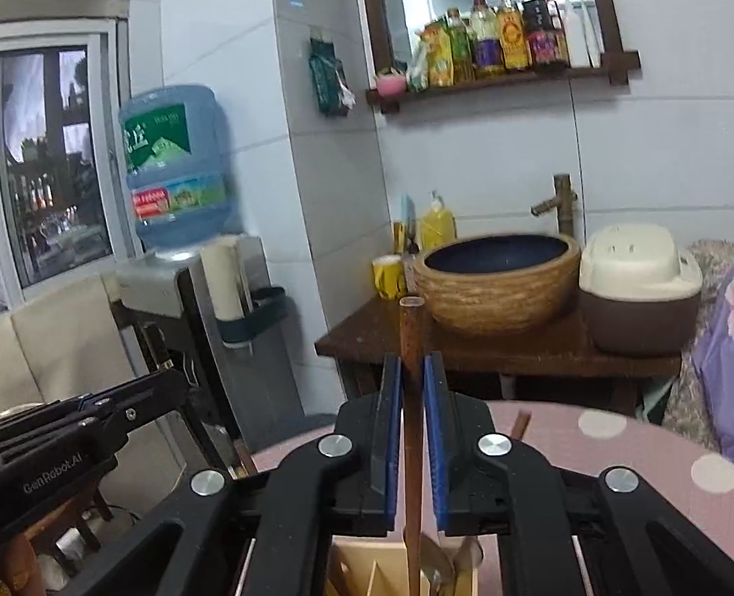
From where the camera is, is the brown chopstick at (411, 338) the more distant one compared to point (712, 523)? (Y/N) N
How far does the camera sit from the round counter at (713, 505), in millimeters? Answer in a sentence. The round counter at (713, 505) sits 290 mm from the camera.
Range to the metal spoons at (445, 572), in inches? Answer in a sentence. The metal spoons at (445, 572) appears at a camera distance of 8.4 in.
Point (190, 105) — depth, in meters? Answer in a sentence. Point (190, 105) lies at roughly 0.822 m from the camera.
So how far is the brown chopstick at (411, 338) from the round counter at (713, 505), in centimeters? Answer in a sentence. Taking depth into account, the brown chopstick at (411, 338) and the round counter at (713, 505) are 45.8 cm apart.
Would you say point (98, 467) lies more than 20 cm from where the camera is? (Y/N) N
